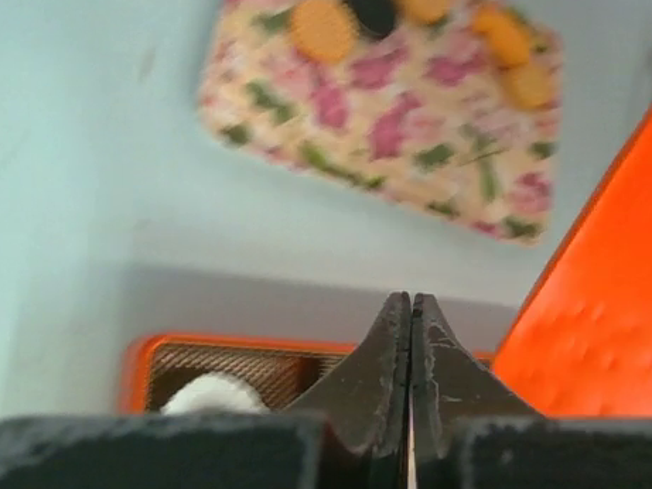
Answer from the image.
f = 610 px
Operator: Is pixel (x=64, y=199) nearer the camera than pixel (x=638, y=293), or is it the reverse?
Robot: pixel (x=638, y=293)
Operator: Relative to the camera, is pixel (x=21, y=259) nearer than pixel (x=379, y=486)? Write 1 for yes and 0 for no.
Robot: 0
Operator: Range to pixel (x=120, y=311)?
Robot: 36.6 cm
